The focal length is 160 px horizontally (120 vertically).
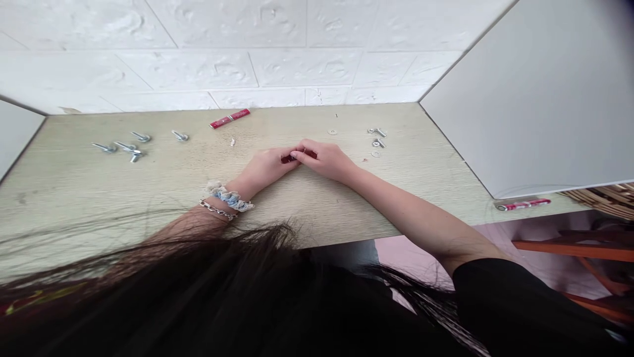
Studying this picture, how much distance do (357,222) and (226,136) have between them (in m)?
0.341

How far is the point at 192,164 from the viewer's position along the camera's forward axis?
0.300m

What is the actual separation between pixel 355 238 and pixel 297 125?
32.1cm

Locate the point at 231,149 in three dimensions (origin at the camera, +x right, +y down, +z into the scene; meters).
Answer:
(-0.162, -0.080, 0.318)

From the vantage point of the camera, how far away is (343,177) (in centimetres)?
24.7

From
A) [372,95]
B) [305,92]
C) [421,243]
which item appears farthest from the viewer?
[372,95]

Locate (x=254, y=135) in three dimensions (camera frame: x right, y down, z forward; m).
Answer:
(-0.122, -0.123, 0.336)

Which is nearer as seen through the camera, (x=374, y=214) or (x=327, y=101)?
(x=374, y=214)

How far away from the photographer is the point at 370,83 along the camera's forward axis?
1.142ft

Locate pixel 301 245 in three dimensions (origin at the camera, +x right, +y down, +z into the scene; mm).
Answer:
(-15, 132, 241)

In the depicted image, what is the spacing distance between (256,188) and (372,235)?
8.29 inches

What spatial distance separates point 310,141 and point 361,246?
1.257 ft

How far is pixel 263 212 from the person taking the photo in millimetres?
265

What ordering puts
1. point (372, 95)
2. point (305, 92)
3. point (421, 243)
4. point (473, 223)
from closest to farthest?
point (421, 243), point (473, 223), point (305, 92), point (372, 95)

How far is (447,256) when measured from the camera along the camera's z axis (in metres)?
0.213

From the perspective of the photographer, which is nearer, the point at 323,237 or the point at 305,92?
the point at 323,237

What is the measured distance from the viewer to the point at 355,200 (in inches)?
11.07

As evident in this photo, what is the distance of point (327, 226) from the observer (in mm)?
257

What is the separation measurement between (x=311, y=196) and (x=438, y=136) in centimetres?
35.8

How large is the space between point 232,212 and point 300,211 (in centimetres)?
10.4

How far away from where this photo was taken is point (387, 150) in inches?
13.50

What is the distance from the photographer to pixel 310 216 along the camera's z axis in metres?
0.263
